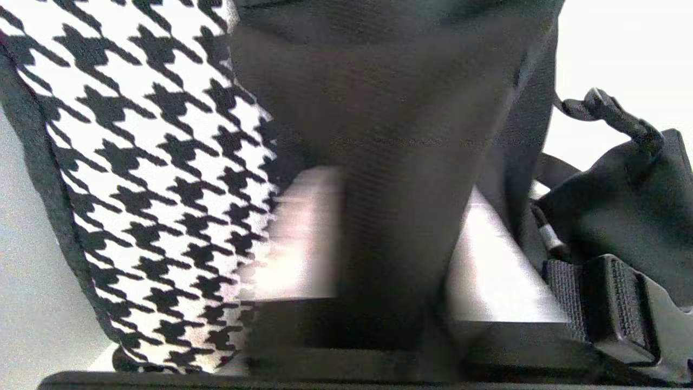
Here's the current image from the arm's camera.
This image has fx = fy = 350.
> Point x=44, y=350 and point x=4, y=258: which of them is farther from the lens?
Point x=44, y=350.
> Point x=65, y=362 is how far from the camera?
18.9 centimeters.
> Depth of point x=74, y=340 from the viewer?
Around 19.0 centimeters.
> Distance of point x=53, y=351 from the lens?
Looks like 18.2 centimeters.
